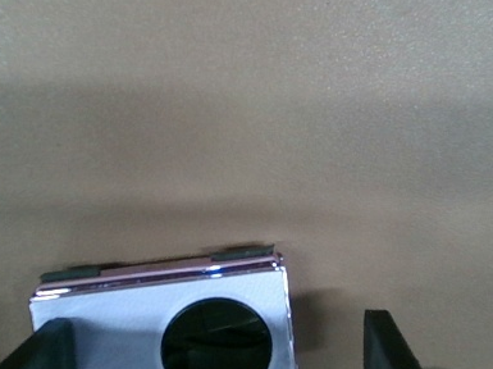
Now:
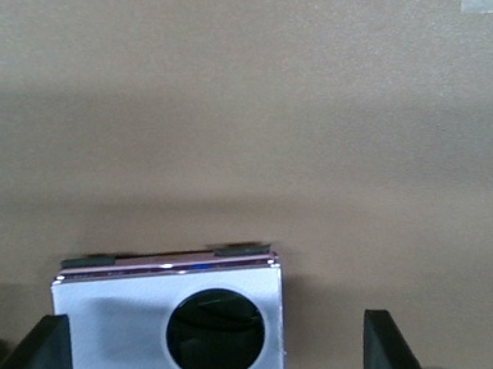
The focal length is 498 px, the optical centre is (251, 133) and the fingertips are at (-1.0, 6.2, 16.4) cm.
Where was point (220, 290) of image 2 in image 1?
[219, 299]
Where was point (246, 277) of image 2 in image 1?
[247, 283]
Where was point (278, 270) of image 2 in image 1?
[284, 274]
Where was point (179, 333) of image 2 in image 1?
[175, 349]
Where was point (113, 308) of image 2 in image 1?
[100, 324]
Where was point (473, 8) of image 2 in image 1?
out of view
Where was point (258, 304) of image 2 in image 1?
[262, 312]
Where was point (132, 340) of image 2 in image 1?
[123, 359]
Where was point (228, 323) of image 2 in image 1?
[231, 338]
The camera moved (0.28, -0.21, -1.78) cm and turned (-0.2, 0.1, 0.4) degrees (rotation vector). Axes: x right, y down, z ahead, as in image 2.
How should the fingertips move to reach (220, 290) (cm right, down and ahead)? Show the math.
Same point in image 1: (219, 299)
Lens distortion: small, but the shift is too small to rely on once the turn is undone
Depth ≈ 16.2 cm
Right of the camera = (x - centre x) · depth / focal length = (220 - 251) · 16.2 / 498 = -1.0 cm
Down from the camera = (y - centre y) · depth / focal length = (290 - 133) · 16.2 / 498 = 5.1 cm
From the fingertips = (right, down, depth) - fingertips = (-1.0, 5.1, 16.2) - (-1.0, 6.2, 16.4) = (0.0, -1.1, -0.2) cm
Between the fingers? maybe
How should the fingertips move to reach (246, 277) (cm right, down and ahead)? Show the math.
Same point in image 1: (247, 283)
Lens distortion: small
With the camera's turn undone = (247, 283) rotated by (0.2, -0.1, -0.4) degrees = (247, 281)
Shift in y = 281 - 277 = 4 px, too small to triangulate
Depth ≈ 16.4 cm
Right of the camera = (x - centre x) · depth / focal length = (246 - 251) · 16.4 / 498 = -0.2 cm
Down from the camera = (y - centre y) · depth / focal length = (277 - 133) · 16.4 / 498 = 4.7 cm
From the fingertips = (right, down, depth) - fingertips = (-0.2, 4.7, 16.4) - (-1.0, 6.2, 16.4) = (0.8, -1.5, 0.0) cm
Between the fingers? maybe
